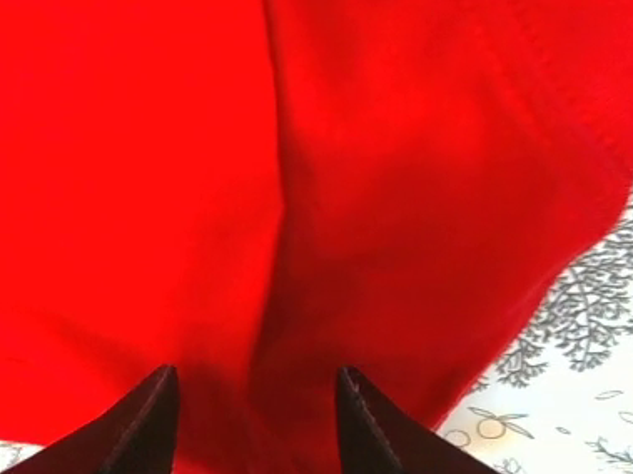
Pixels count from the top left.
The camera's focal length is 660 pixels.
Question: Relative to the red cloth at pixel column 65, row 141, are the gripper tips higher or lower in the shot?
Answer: Lower

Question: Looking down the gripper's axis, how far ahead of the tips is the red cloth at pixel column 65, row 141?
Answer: 3.9 cm

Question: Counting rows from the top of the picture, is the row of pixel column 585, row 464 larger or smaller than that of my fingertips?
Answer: Larger

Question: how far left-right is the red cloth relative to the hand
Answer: Left 4.2 cm

